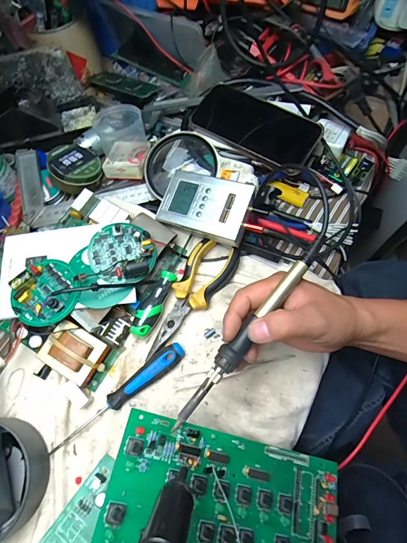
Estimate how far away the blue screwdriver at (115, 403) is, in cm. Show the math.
Edge pixels: (50, 455), (179, 345)
True span parallel to the image plane ~ 17.6 cm
Span in pixels = sqrt((179 - 50)**2 + (455 - 345)**2) = 170 px
Focal length ~ 320 px
Distance from the camera = focal length * true span / span in pixels = 320 * 17.6 / 170 = 33.1 cm
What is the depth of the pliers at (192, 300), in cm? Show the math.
Edge pixels: (214, 241), (145, 362)
True span parallel to the image plane ~ 15.4 cm
Span in pixels = sqrt((214 - 145)**2 + (362 - 241)**2) = 139 px
Distance from the camera = focal length * true span / span in pixels = 320 * 15.4 / 139 = 35.5 cm
